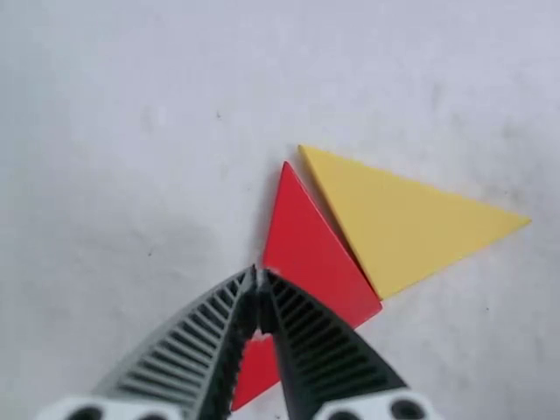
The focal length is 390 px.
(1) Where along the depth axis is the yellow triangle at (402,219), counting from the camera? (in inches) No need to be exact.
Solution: 6
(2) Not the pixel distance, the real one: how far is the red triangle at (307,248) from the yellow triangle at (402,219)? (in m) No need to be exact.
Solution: 0.04
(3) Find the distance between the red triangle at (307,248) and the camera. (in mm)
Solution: 150
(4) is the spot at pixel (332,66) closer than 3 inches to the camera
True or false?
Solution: false
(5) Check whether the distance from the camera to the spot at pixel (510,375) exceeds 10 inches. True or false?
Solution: false
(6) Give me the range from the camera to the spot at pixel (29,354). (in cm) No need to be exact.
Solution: 15
